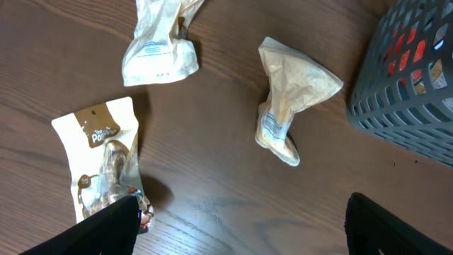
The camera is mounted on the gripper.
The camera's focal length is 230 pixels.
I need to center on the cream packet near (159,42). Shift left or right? left
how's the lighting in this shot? it's fairly dim overall, with a soft sheen of light reflecting off the lower middle of the table.
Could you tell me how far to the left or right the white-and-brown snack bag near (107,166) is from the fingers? left by 18.4 cm
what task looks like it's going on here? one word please tidying
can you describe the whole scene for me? a few crumpled white and cream packets are spread out on a dark wooden surface, and the one on the left has brown markings and a shiny part. a dark grey-green basket with slots sits at the upper right with something red and white inside. two dark gripper fingers poke in from the bottom corners.
